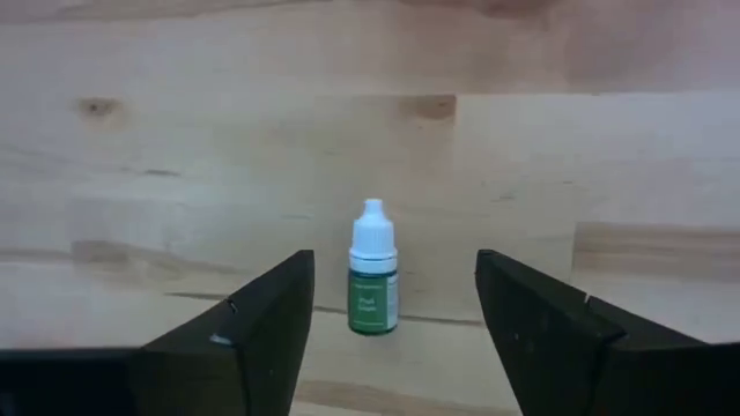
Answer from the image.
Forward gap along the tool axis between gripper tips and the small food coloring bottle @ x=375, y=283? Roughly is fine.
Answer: 2 centimeters
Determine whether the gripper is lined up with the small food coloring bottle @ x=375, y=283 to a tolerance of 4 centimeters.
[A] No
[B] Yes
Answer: B
